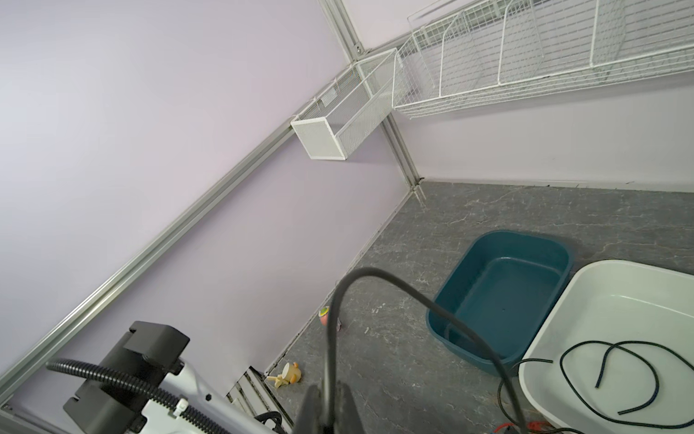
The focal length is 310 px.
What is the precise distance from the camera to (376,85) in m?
0.827

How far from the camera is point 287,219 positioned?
789 millimetres

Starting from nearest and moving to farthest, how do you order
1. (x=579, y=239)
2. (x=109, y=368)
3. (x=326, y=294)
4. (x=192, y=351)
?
(x=109, y=368) → (x=579, y=239) → (x=192, y=351) → (x=326, y=294)

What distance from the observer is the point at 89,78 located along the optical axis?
1.719 feet

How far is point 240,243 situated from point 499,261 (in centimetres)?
56.4

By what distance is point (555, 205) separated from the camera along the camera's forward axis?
686 millimetres

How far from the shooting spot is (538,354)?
44.9 centimetres

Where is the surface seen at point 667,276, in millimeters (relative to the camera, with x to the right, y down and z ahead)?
(418, 75, 436)

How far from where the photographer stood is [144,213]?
594 mm

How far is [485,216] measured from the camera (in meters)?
0.762

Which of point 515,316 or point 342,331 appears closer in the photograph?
point 515,316

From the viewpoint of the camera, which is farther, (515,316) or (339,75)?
(339,75)

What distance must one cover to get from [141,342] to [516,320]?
1.818 ft

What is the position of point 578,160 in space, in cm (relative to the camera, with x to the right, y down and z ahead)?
(48.2, -11.0, 69.1)

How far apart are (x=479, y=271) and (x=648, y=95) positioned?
1.259ft

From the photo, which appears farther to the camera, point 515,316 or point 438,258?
point 438,258

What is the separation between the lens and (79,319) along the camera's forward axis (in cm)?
52.5

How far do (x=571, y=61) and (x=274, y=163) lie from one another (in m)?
0.612

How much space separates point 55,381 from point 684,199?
45.27 inches

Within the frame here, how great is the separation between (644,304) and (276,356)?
2.429 feet

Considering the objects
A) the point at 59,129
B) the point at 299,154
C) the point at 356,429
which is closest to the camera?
the point at 356,429

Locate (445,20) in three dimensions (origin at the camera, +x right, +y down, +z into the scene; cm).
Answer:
(19.7, -37.2, 65.4)

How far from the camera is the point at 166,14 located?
0.589 metres
